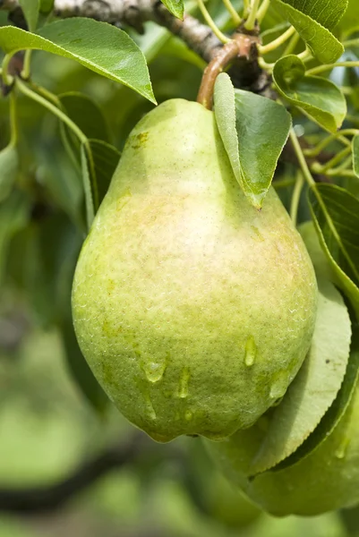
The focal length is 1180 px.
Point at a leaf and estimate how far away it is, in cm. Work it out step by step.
Position in the image: (310, 382)
Endpoints: (261, 472), (342, 298)
Size in pixels = sqrt((342 - 261)^2 + (472 - 298)^2) = 192 px
Physical size ≈ 6.0 cm
Depth = focal length * physical size / size in pixels = 1180 * 6.0 / 192 = 36.9 cm
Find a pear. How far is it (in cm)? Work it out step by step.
Position in the image: (191, 285)
Endpoints: (166, 102), (209, 438)
Size in pixels = sqrt((209 - 166)^2 + (438 - 102)^2) = 339 px
Physical size ≈ 9.6 cm
Depth = focal length * physical size / size in pixels = 1180 * 9.6 / 339 = 33.4 cm
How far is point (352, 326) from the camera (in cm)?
38.5
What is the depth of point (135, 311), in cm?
32.9
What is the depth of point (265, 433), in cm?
38.1
